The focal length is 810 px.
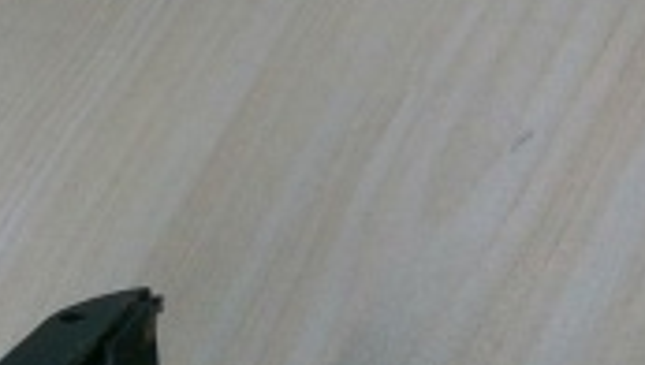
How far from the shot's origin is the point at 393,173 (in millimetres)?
136

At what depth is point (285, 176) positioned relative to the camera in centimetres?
14.2

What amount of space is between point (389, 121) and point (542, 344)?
4.7 centimetres

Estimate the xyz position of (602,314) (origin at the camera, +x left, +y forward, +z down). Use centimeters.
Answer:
(-4.1, 11.4, 1.9)

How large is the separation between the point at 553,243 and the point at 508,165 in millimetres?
16

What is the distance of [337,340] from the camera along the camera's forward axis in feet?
0.411

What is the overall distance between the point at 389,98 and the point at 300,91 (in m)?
0.017

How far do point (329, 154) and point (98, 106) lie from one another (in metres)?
0.050

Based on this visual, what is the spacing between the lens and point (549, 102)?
0.434 ft

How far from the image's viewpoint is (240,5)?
0.164 meters

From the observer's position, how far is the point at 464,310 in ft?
0.396

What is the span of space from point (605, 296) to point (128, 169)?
8.8cm

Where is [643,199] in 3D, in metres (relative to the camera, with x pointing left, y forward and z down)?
(-0.049, 0.119, 0.002)

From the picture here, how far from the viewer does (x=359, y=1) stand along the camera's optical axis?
0.155 m

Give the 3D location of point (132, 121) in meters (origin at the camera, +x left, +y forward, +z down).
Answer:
(0.035, 0.159, -0.011)

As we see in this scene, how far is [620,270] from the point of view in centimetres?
11.6

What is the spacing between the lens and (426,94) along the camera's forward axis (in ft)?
0.461

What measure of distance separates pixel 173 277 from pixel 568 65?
76mm
